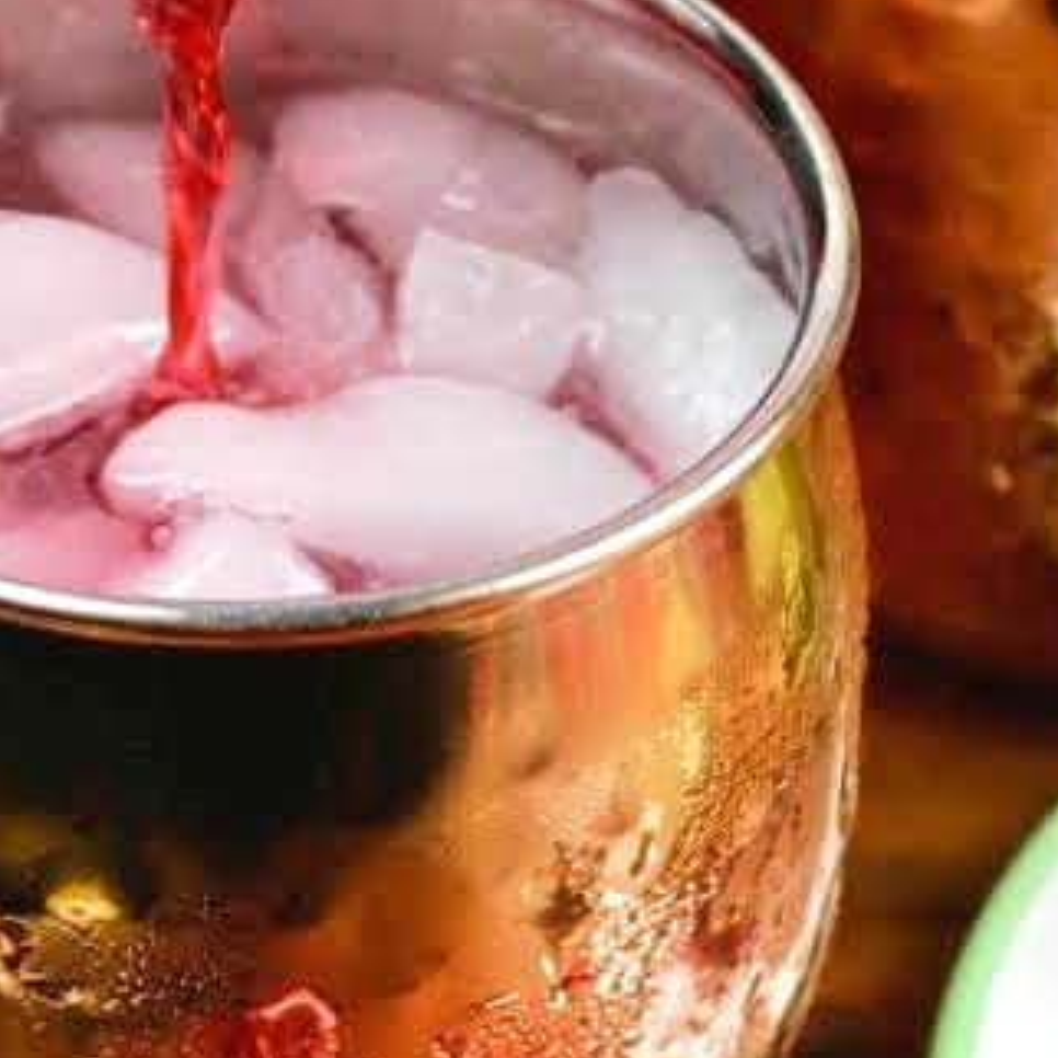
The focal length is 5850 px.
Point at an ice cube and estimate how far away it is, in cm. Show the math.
Pixel: (382, 474)
Edge pixels: (113, 461), (645, 487)
Apparent size = sqrt((645 - 113)^2 + (487 - 461)^2) = 533 px
Actual size ≈ 3.8 cm
Depth = focal length * actual size / apparent size = 5850 * 3.8 / 533 = 41.7 cm
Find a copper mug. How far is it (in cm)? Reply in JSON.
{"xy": [172, 832], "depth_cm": 38.7}
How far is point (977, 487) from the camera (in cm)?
49.7
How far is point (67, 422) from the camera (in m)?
0.433
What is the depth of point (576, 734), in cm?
39.3
